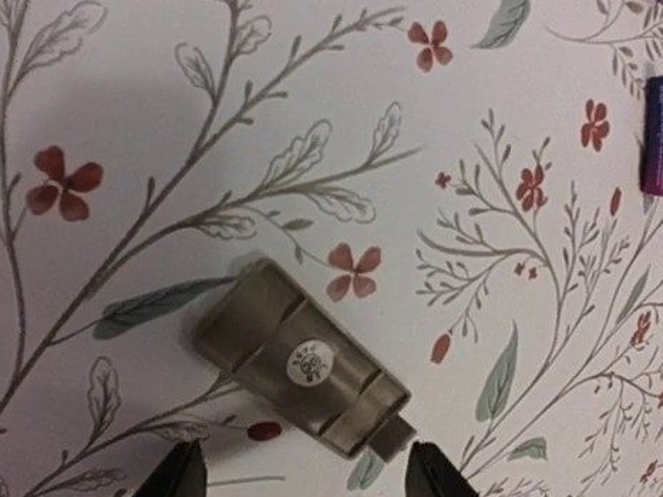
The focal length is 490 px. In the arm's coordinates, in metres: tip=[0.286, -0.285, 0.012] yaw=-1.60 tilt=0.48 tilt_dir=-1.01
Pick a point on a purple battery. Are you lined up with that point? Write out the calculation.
Purple battery: pixel (660, 89)
Where the gripper would land: (281, 432)
Error right in the image ≈ 0.139 m
Error up in the image ≈ 0.089 m
Image right, in the arm's axes = (cos(yaw), sin(yaw)) = (cos(-1.60), sin(-1.60)) = (-0.029, -1.000)
Image up, in the arm's axes = (-sin(yaw), cos(yaw)) = (1.000, -0.029)
Move = error right × image right + error up × image up = 0.139 × (-0.029, -1.000) + 0.089 × (1.000, -0.029) = (0.085, -0.142) m
New position = tip + move = (0.286, -0.285) + (0.085, -0.142) = (0.371, -0.427) m
Distance to move = √(0.085² + (-0.142)²) = 0.165 m
Lined up (within 0.02 m)? 0.165 ≥ 0.02, so no
